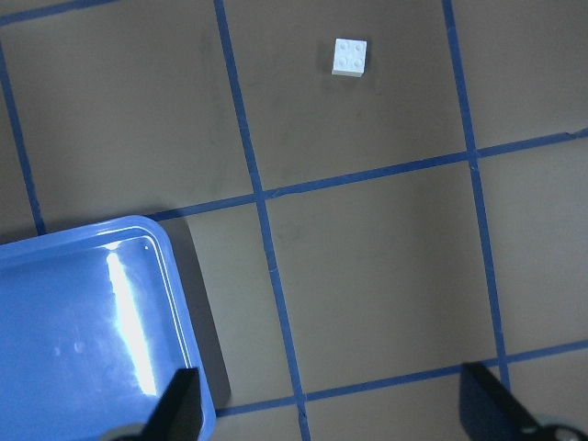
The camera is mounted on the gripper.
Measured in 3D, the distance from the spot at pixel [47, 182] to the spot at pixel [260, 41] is 27.8 cm.
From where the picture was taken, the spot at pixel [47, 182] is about 46.7 cm away.
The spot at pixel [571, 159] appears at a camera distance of 46.7 cm.
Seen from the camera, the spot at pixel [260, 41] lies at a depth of 45.3 cm.
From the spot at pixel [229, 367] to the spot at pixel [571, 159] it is 44.7 cm.
